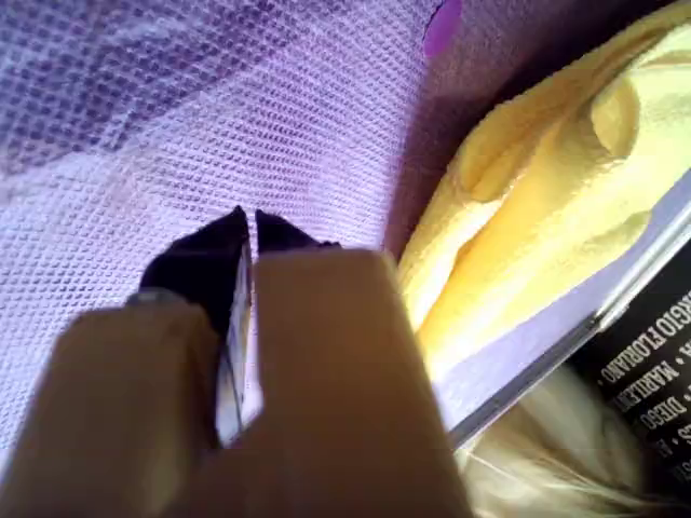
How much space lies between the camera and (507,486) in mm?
930

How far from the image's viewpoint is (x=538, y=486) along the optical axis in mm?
904

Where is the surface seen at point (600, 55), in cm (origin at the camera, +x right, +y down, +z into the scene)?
(6.7, -5.1, 13.5)

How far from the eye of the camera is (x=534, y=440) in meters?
0.912

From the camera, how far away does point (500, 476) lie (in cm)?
92.8

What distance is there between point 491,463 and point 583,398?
0.183 m

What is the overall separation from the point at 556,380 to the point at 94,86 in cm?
98.6

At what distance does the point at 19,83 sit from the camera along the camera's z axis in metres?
0.064

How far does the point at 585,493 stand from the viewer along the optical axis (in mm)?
872

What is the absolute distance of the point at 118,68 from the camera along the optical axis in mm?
69

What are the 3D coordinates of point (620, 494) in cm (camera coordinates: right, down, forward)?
(45.5, 34.5, 85.7)

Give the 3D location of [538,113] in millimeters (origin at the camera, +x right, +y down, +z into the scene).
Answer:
(49, -35, 128)

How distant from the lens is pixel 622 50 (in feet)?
0.446

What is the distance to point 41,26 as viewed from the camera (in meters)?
0.061
